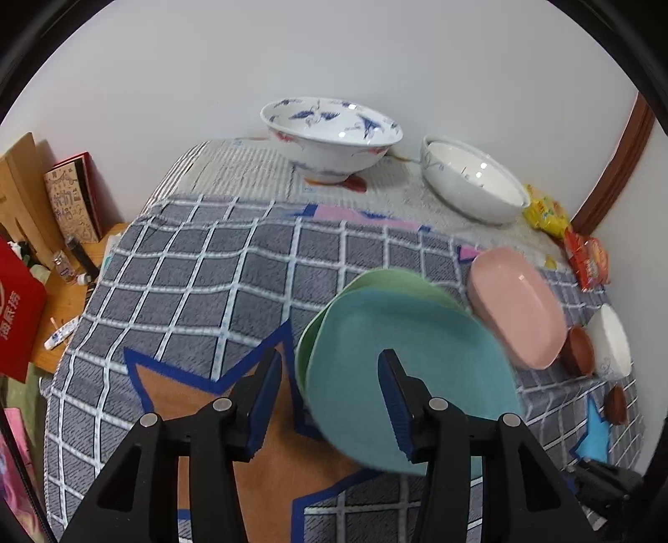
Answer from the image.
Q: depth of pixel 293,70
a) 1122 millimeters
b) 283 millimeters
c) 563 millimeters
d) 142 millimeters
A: b
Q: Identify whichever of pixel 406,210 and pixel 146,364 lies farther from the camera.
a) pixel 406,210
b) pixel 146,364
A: a
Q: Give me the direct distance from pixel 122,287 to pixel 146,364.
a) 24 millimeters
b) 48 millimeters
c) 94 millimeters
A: c
